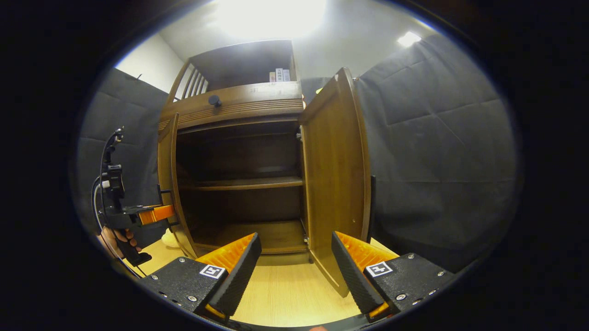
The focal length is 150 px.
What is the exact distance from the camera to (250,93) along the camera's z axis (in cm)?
40.9

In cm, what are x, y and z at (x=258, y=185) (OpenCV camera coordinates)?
(-11.2, 5.7, 43.6)

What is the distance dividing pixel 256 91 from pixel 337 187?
0.42 meters

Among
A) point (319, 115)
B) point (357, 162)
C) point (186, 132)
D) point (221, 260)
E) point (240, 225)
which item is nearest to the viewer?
point (221, 260)

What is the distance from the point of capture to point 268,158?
2.484 ft

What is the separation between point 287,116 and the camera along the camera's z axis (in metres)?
0.43

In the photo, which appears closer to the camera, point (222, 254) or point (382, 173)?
point (222, 254)

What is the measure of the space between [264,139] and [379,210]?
842 millimetres

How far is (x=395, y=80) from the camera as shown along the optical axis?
1.943 ft

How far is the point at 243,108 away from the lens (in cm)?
40.4

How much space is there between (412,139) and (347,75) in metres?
0.68

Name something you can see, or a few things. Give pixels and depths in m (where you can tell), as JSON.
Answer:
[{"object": "floor", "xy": [285, 299]}, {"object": "shoe cabinet", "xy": [239, 103], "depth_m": 0.404}, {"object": "round dark knob", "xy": [214, 99], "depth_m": 0.359}, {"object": "black cloth wall", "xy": [437, 151]}]

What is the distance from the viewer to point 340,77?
0.17m

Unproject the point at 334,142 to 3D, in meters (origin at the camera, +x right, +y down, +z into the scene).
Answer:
(0.066, -0.050, 0.236)

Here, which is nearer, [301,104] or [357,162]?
[357,162]

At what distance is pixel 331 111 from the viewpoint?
0.756 feet

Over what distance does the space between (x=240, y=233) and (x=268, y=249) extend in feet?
0.70

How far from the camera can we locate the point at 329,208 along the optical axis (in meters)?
0.28
